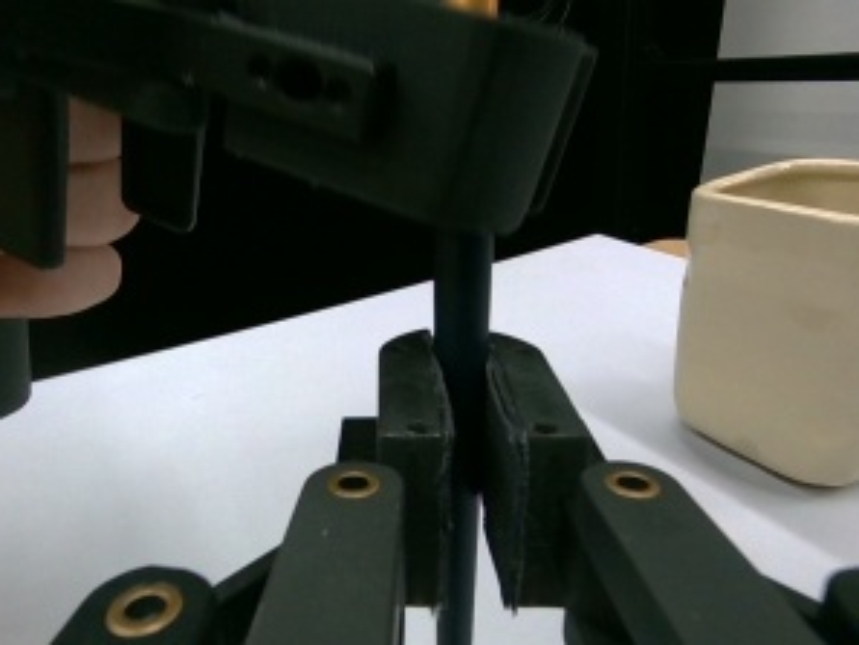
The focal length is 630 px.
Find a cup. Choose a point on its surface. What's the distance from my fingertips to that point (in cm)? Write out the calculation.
Where the fingertips would meet: pixel (450, 383), depth ≈ 11.2 cm
Cup: pixel (843, 247), depth ≈ 19.7 cm
Ahead = object depth - fingertip depth = 19.7 - 11.2 = 8.5 cm
Right of the fingertips ≈ 13.1 cm
Down from the fingertips ≈ -3.8 cm
Total distance = √(ahead² + right² + down²) = √(8.5² + 13.1² + (-3.8)²) = 16.1 cm
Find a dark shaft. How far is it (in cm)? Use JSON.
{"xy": [464, 250], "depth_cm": 7.7}
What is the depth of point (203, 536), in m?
0.252
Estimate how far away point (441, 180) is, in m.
0.074
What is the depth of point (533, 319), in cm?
41.5
